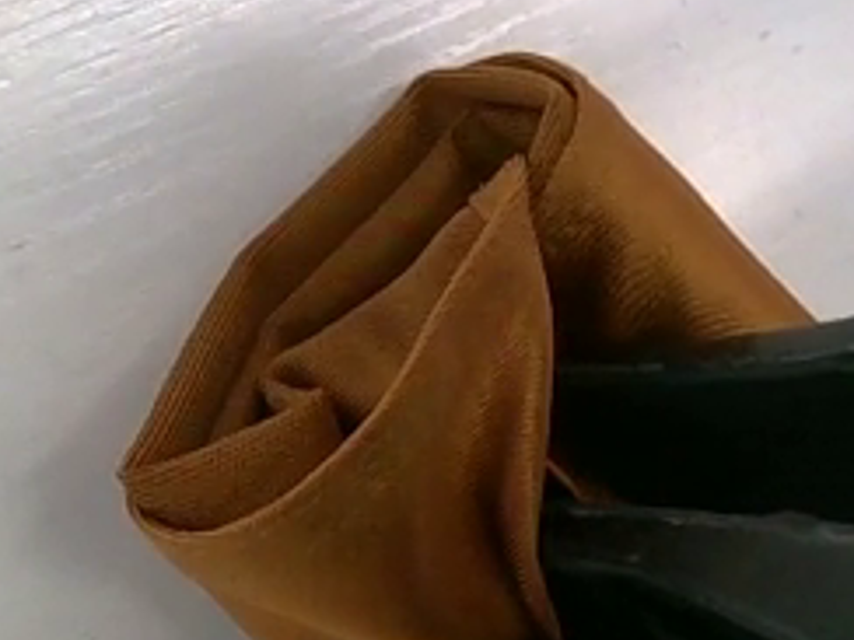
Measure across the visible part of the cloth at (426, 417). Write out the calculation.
True size ≈ 7.0 cm
Endpoints: (238, 618), (667, 162)
Size in the image = sqrt((667 - 238)^2 + (618 - 162)^2) = 626 px
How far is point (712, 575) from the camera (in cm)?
12.1
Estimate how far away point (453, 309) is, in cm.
13.4
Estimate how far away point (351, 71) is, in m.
0.16
